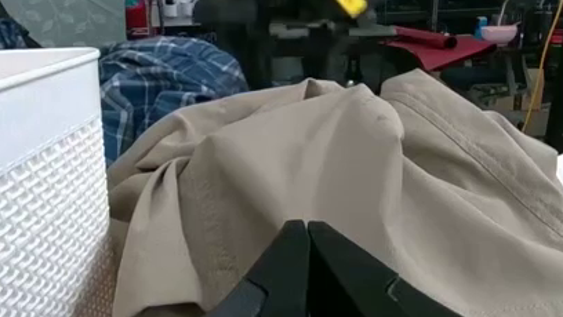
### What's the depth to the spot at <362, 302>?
Depth: 2.6 in.

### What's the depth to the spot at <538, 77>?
Depth: 109.2 in.

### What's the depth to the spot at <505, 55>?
Depth: 107.0 in.

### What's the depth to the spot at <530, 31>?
Depth: 107.2 in.

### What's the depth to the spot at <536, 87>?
Depth: 111.4 in.

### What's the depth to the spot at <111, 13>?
Depth: 96.1 in.

